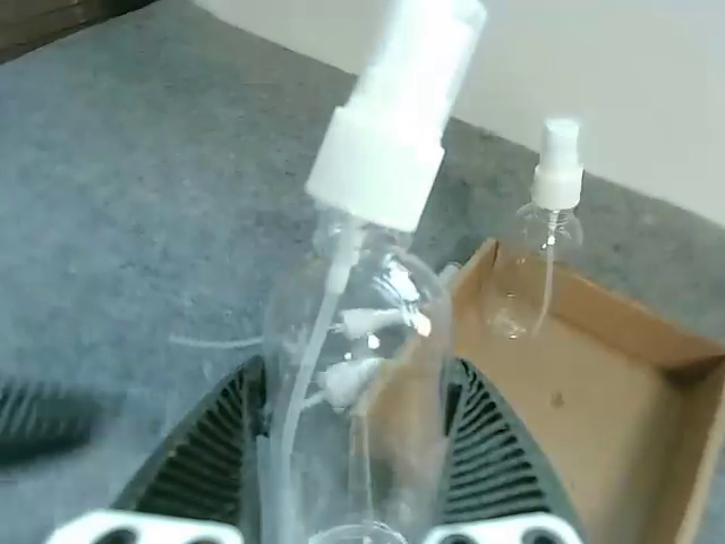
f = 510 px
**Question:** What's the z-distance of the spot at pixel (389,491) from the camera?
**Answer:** I'd estimate 13 cm.

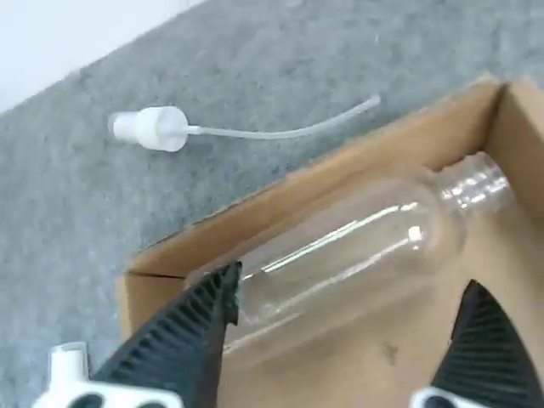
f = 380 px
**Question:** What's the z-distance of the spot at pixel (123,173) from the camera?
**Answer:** I'd estimate 21 cm.

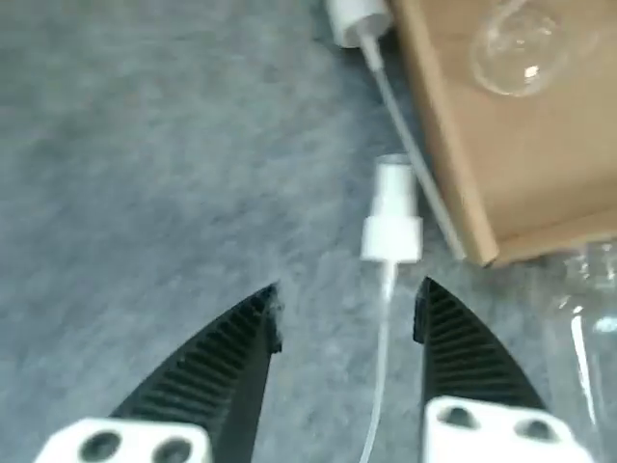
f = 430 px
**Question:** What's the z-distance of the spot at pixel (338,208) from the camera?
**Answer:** I'd estimate 19 cm.

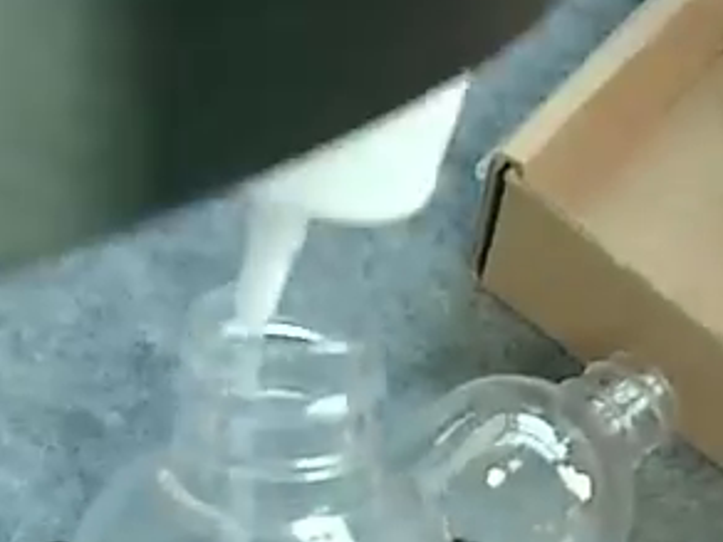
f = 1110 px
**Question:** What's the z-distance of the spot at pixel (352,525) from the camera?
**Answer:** I'd estimate 12 cm.

